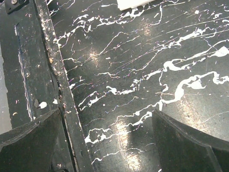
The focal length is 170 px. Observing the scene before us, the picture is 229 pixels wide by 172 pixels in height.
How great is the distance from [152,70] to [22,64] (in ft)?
0.95

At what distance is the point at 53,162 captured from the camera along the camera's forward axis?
293 millimetres

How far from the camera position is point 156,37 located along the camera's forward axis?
0.29 m

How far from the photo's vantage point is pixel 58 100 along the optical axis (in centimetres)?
32.9

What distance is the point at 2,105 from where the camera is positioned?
14.18 inches

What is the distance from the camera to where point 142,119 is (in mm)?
265

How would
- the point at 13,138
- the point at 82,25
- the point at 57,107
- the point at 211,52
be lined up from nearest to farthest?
the point at 13,138
the point at 211,52
the point at 57,107
the point at 82,25

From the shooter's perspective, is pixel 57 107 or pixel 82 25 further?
pixel 82 25

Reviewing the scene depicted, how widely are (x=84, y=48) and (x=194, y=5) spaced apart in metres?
0.21

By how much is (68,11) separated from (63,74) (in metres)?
0.15

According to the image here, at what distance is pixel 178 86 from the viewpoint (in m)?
0.26

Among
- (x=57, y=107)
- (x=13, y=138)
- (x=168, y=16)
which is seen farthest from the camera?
(x=57, y=107)

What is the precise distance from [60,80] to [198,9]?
28.0 centimetres

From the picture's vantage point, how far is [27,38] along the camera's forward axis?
394mm

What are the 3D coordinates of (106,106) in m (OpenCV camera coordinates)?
(-0.014, 0.035, 0.289)

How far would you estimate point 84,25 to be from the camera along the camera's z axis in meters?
0.35

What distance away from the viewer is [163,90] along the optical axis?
267 mm

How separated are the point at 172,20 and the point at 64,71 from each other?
222 mm

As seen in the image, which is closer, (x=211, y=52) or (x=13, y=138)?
(x=13, y=138)

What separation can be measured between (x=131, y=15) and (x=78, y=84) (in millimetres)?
165

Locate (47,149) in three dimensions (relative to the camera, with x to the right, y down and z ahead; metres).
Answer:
(-0.047, 0.045, 0.115)

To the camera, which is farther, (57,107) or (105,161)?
(57,107)

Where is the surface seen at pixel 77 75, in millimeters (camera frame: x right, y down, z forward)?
(-72, -20, 322)
